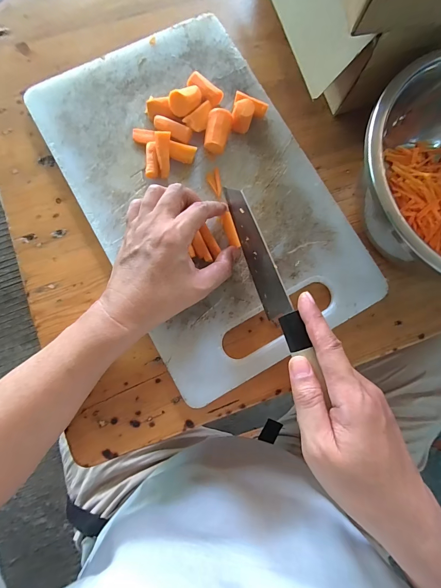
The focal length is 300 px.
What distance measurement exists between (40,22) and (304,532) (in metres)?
0.636

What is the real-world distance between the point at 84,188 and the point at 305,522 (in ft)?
1.336

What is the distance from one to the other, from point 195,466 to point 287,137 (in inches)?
15.95

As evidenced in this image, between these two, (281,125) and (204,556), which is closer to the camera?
(204,556)

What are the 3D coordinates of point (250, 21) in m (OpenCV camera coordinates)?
(0.038, -0.347, 0.380)

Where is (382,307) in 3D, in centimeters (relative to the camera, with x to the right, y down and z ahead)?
(18.0, 1.5, 33.2)

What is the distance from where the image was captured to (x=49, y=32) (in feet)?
1.198

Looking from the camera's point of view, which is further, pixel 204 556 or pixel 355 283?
pixel 355 283

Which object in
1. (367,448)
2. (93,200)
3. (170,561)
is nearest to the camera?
(367,448)

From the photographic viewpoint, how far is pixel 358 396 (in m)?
0.203

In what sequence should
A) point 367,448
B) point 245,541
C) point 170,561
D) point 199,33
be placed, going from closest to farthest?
point 367,448 < point 170,561 < point 245,541 < point 199,33

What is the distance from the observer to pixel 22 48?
14.17 inches

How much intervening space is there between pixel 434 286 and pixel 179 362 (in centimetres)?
29.8

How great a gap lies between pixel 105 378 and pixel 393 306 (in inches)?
12.69

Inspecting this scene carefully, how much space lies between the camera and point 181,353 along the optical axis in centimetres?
30.3

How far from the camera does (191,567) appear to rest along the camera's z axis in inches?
8.97

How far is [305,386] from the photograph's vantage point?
0.222 meters

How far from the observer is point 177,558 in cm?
23.6

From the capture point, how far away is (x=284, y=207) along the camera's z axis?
0.334m

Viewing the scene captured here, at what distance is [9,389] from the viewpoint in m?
0.246

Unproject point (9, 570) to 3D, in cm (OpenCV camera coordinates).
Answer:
(-57.7, 75.6, 81.3)

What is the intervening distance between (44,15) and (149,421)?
1.631ft

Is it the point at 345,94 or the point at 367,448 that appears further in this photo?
the point at 345,94
